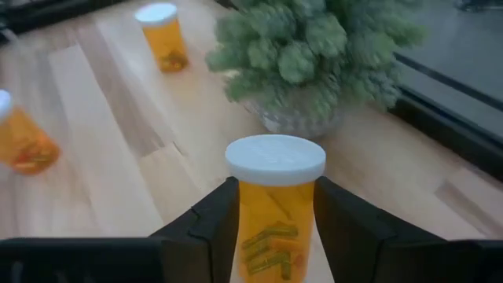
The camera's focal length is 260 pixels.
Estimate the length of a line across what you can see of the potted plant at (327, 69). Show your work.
True span ≈ 13.5 cm
Endpoints: (210, 69), (398, 69)
Span in pixels = 398 - 210 = 188 px
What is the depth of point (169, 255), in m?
0.039
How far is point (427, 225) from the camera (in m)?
0.177
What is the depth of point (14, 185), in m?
0.226
